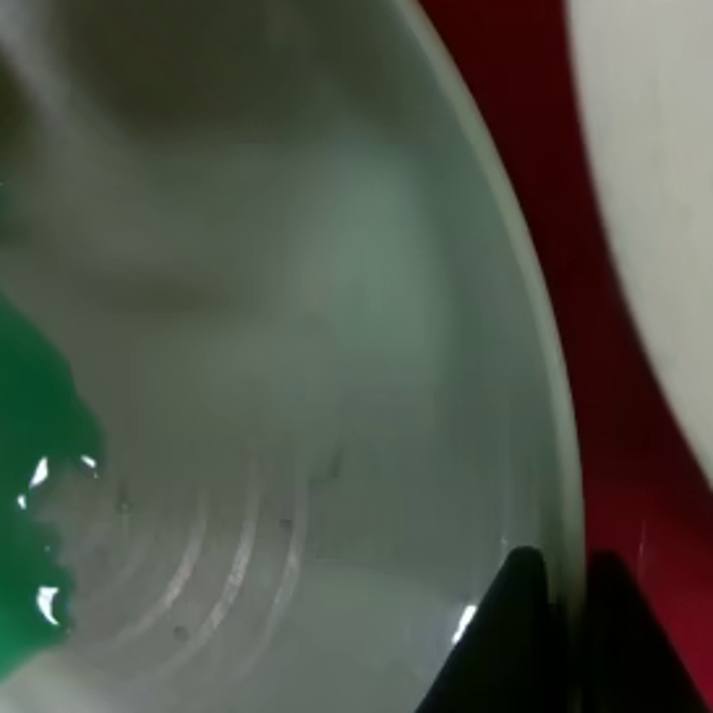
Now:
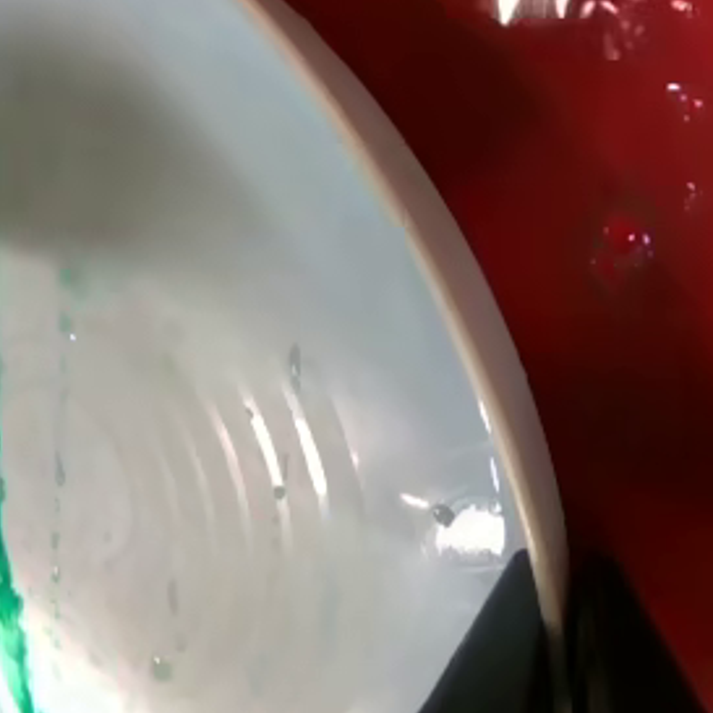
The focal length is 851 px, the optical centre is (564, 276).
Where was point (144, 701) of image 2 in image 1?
out of view
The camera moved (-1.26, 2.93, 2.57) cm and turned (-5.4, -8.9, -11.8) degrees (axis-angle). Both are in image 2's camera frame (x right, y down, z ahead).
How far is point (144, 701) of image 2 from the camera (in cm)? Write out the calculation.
Match in image 1: out of view, so can't triangulate
Depth ≈ 13.2 cm
